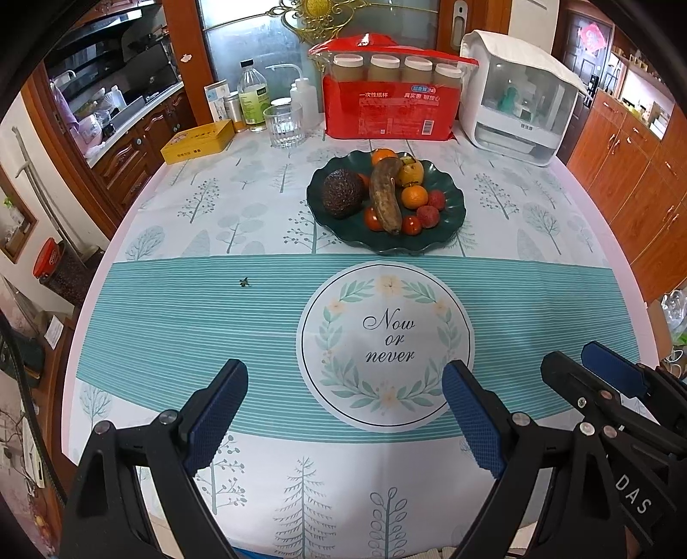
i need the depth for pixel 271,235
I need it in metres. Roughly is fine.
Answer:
approx. 0.37m
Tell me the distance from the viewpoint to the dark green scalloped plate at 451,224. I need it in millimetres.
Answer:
approx. 347mm
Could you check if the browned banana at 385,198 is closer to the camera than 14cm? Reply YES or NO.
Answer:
NO
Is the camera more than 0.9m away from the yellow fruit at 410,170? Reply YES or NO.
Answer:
NO
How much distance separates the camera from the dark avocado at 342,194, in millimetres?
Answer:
approx. 337mm
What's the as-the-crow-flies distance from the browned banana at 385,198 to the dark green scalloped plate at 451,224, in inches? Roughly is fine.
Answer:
approx. 4in
